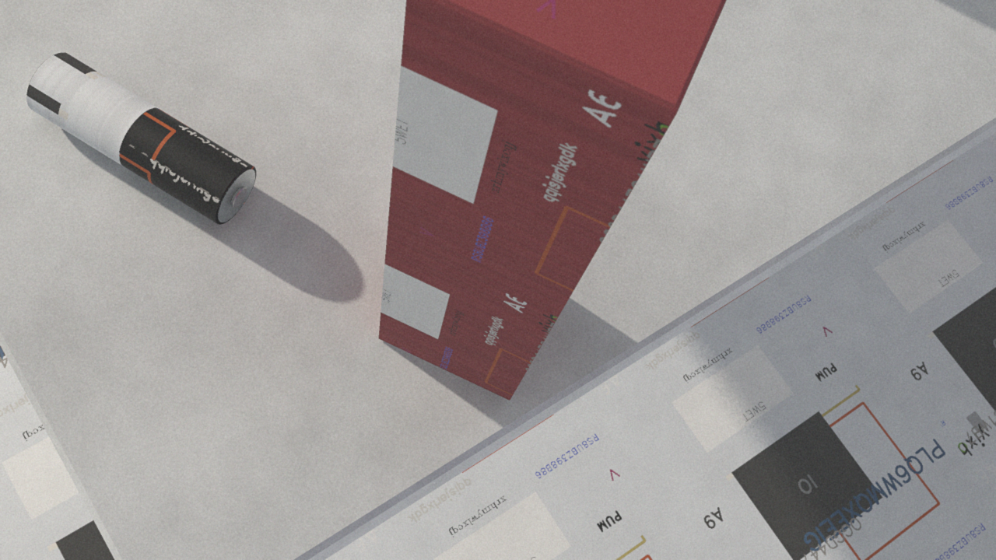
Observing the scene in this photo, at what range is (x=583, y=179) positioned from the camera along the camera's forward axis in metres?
0.18

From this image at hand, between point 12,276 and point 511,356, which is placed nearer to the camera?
point 511,356

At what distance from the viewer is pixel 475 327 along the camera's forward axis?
0.894 feet

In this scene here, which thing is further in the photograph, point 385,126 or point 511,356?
point 385,126

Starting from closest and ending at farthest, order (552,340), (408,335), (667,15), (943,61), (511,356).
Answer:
(667,15) < (511,356) < (408,335) < (552,340) < (943,61)

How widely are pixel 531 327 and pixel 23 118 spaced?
7.33 inches

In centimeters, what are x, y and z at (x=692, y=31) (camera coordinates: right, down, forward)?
(3.0, -3.8, 15.9)

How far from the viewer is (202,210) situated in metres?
0.31

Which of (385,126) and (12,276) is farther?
(385,126)

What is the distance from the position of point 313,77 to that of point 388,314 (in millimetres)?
100

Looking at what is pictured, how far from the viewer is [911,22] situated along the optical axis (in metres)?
0.39

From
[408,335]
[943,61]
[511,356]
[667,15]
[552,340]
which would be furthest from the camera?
[943,61]

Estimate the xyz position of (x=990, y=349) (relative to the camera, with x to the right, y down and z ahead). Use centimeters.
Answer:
(54.2, 7.7, 113.8)

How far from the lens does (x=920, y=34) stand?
388 mm

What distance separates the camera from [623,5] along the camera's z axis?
159 mm

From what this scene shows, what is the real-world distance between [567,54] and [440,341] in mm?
152

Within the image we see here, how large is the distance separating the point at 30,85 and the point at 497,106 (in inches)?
7.92

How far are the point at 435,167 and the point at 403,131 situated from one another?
0.01 m

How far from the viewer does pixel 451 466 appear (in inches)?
12.18

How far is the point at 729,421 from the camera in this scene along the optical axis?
106.9cm

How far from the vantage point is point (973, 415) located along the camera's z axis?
1107 millimetres

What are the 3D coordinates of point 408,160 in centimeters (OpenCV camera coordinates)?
(-1.8, -2.4, 20.5)

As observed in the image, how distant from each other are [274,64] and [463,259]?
14.7 centimetres
